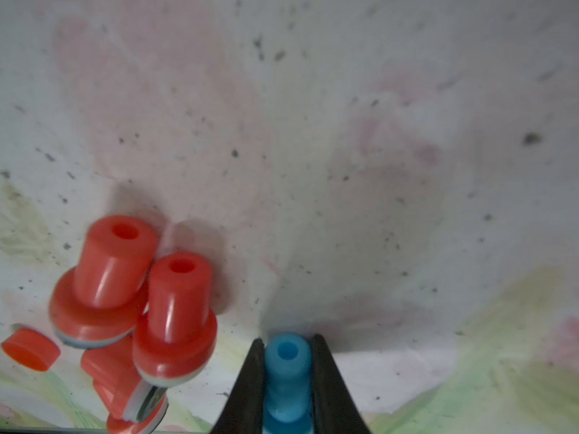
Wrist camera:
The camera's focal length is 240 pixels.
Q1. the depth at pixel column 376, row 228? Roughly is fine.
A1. Somewhere near 0.07 m.

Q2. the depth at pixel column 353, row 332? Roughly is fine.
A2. Somewhere near 0.09 m.

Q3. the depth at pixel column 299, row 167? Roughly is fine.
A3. Somewhere near 0.06 m.

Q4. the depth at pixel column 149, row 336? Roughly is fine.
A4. Somewhere near 0.07 m.

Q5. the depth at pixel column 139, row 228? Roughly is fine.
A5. Somewhere near 0.07 m.

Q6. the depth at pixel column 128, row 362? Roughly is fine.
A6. Somewhere near 0.10 m.

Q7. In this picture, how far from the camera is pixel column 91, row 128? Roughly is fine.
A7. Close to 0.07 m.

